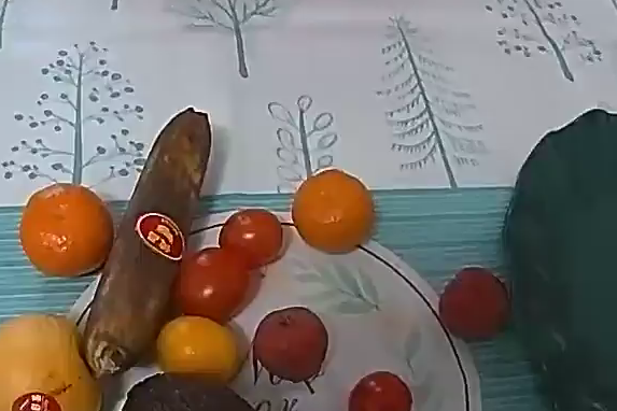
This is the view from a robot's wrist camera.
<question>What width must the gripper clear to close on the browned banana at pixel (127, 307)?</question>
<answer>1.2 in</answer>
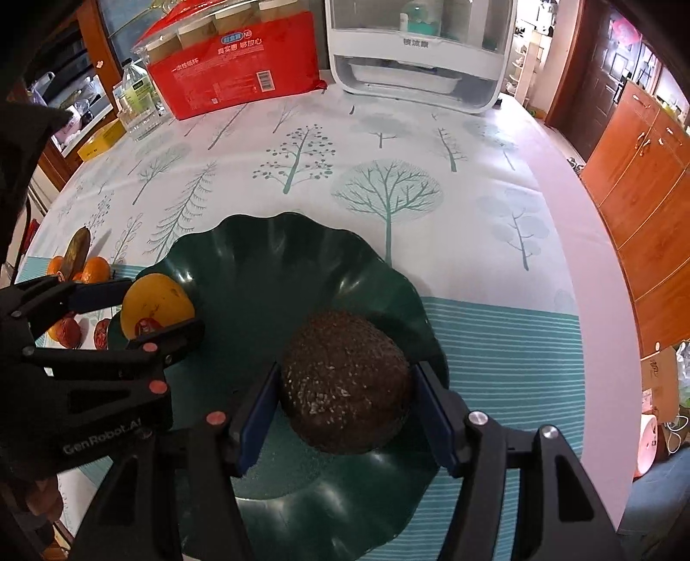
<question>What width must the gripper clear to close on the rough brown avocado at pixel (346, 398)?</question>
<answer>2.1 in</answer>
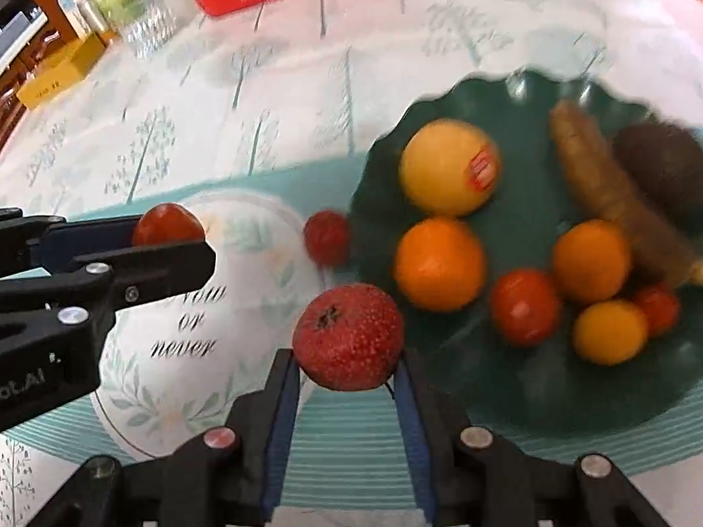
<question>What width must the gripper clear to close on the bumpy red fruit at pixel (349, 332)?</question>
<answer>1.3 in</answer>
